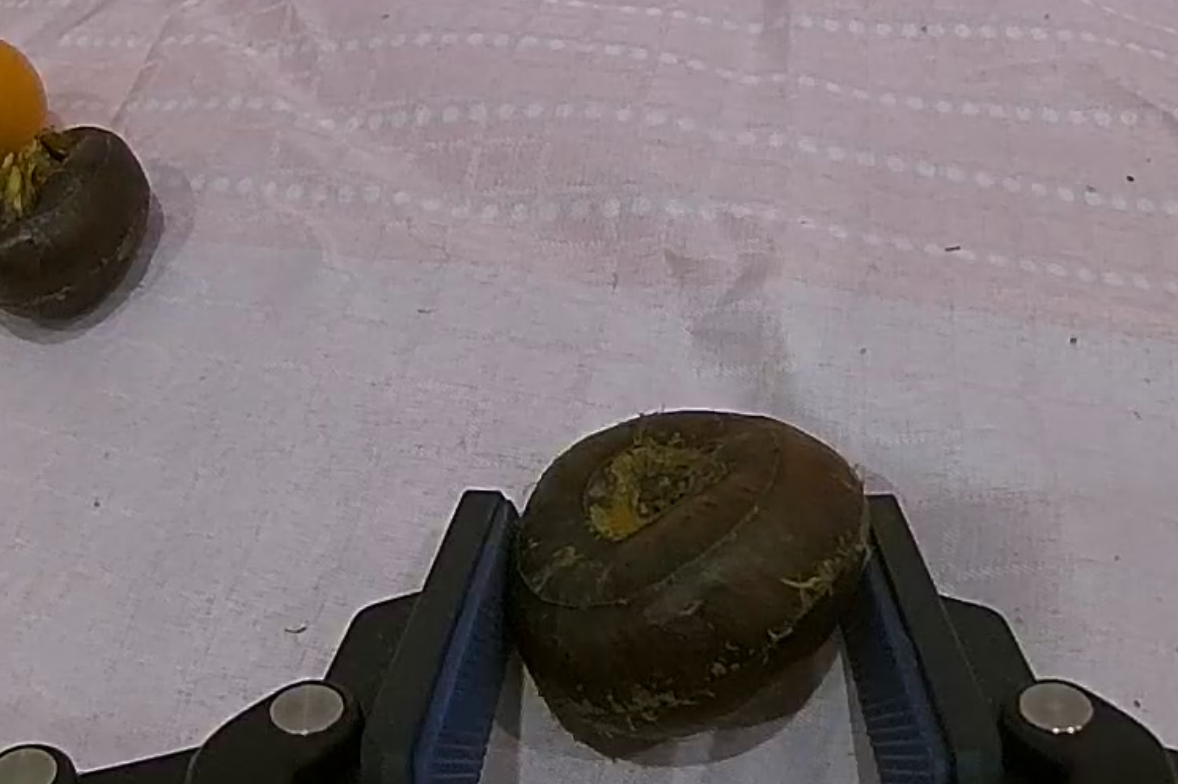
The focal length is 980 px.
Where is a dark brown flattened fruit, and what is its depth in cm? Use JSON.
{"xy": [692, 581], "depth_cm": 9.4}
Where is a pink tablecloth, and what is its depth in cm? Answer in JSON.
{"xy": [1161, 232], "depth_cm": 16.0}
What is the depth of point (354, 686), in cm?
7.9
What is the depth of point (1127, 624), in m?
0.116
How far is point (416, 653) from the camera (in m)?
0.083
